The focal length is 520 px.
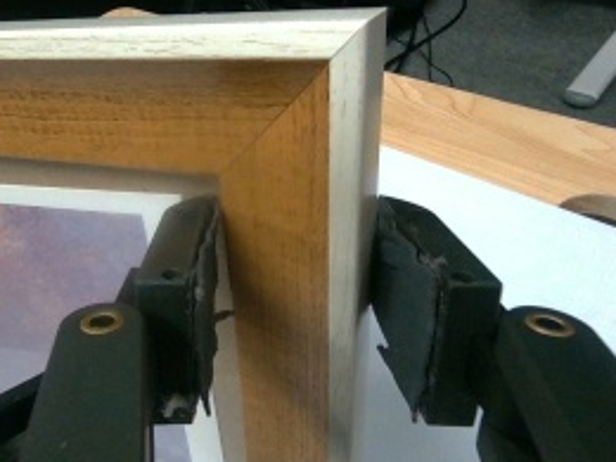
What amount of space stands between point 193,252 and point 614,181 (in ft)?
1.051

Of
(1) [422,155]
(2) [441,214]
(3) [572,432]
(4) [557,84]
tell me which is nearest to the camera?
(3) [572,432]

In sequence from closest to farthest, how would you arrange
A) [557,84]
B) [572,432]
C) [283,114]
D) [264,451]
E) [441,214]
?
1. [572,432]
2. [283,114]
3. [264,451]
4. [441,214]
5. [557,84]

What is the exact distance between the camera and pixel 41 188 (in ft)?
0.331

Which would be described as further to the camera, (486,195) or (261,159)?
(486,195)

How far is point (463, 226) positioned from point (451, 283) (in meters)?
0.226

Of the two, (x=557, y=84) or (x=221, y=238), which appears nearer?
(x=221, y=238)

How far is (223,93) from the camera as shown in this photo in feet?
0.261

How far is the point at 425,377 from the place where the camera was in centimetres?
7.9

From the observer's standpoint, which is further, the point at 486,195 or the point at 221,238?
the point at 486,195

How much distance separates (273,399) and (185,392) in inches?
1.18

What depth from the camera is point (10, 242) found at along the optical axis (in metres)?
0.118

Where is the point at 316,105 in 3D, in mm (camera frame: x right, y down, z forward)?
(1, -19, 76)

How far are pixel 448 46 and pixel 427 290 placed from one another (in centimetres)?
157.2

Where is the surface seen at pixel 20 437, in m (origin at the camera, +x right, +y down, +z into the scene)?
(-0.036, 0.026, 0.061)

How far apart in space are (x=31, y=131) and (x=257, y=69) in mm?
48

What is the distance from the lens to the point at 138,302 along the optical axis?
0.068m

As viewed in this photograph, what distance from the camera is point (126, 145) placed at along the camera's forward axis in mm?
90

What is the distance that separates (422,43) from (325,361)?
158.0 centimetres

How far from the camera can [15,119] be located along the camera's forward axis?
0.091 metres

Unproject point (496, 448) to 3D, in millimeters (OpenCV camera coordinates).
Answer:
(24, 28, 70)

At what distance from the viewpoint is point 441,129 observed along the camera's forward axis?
0.374 m

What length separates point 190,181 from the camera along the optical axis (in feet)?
0.299
